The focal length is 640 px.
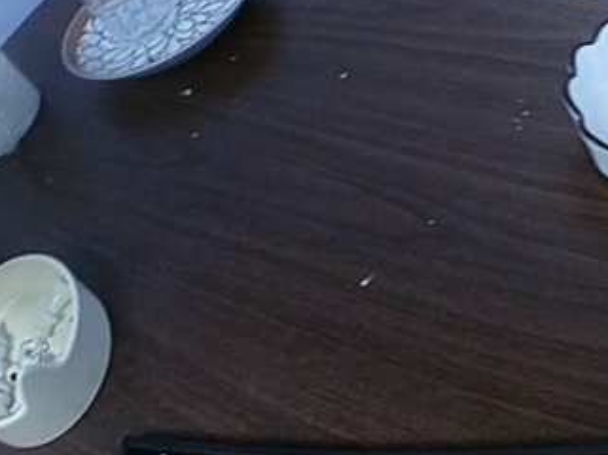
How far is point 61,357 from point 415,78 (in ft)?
0.997

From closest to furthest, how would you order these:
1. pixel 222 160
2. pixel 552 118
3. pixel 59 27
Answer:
pixel 552 118 < pixel 222 160 < pixel 59 27

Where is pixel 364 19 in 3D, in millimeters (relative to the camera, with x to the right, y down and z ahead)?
(47, -170, 507)

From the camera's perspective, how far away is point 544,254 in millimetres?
339

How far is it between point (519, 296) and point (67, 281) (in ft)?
0.924

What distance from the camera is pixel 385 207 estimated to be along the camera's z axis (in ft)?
1.292

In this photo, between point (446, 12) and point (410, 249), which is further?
point (446, 12)

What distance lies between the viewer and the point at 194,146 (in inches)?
19.15

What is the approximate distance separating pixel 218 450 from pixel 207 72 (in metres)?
0.326

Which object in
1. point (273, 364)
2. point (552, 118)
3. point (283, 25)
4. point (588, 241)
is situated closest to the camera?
point (588, 241)

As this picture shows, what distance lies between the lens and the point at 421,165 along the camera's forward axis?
0.404 metres

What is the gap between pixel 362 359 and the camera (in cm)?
34.4

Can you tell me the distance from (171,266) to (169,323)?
4.3cm

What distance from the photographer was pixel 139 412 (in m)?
0.372

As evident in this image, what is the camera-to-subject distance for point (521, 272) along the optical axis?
1.109 ft

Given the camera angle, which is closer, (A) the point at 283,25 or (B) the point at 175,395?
(B) the point at 175,395

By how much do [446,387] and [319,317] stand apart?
0.283ft

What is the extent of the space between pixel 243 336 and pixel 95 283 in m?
0.133

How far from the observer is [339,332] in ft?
1.172

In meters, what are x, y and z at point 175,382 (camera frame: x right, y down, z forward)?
(-0.078, 0.092, 0.376)

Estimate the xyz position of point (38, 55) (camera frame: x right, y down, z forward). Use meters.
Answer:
(-0.304, -0.188, 0.671)

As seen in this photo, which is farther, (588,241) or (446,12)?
(446,12)

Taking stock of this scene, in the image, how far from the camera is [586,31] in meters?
0.422
